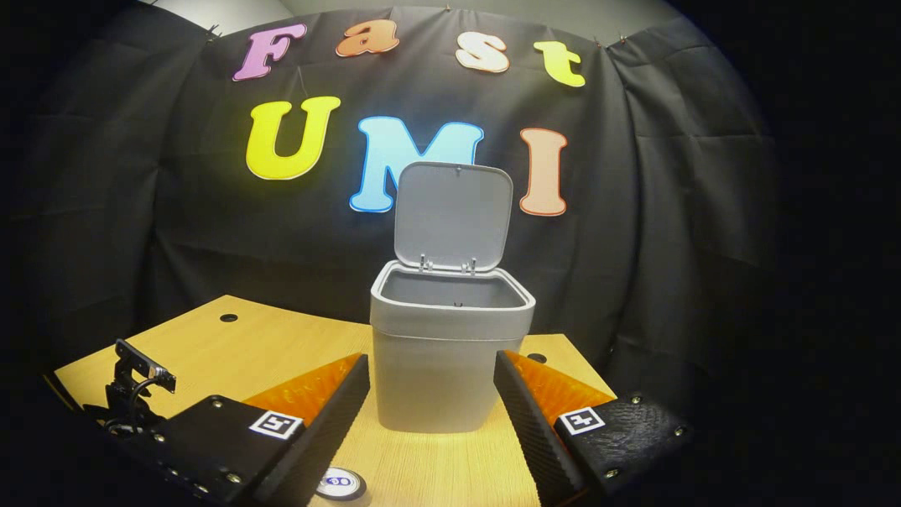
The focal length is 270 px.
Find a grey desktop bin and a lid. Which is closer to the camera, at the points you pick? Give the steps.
Grey desktop bin: pixel (449, 341), depth ≈ 27.6 cm
Lid: pixel (452, 200), depth ≈ 42.9 cm
Depths: 27.6 < 42.9
Closer: grey desktop bin
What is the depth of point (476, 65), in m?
0.651
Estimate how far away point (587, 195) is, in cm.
72.4
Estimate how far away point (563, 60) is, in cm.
65.5
